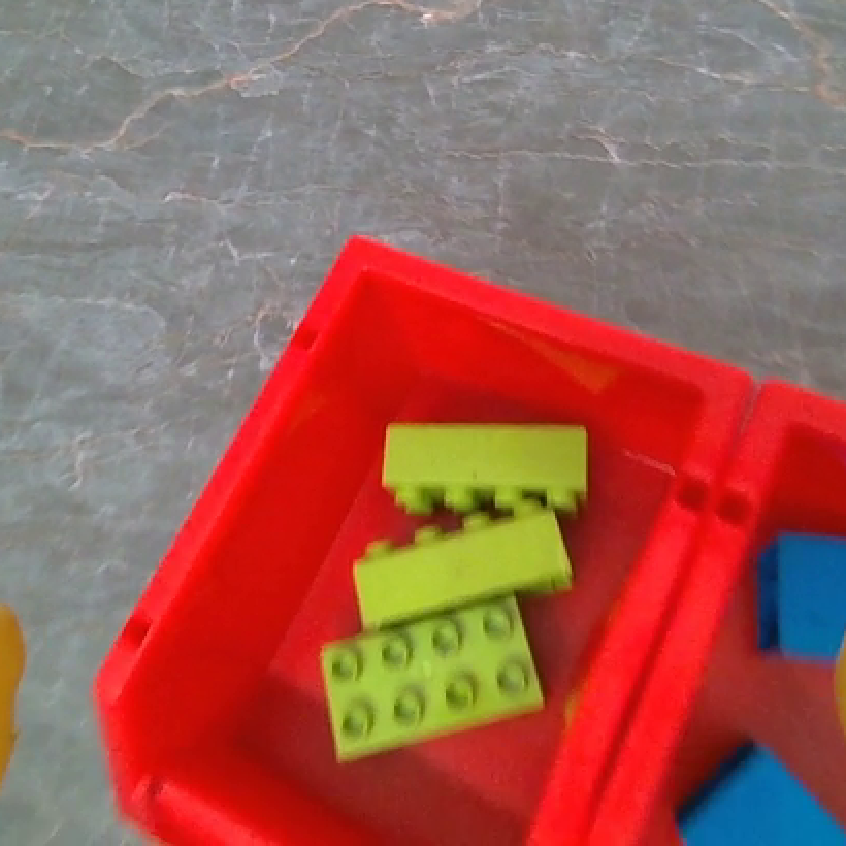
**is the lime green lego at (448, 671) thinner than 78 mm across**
Yes

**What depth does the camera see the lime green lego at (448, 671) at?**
240 mm

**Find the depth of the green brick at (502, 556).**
238 mm

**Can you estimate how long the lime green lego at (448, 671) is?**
63 mm

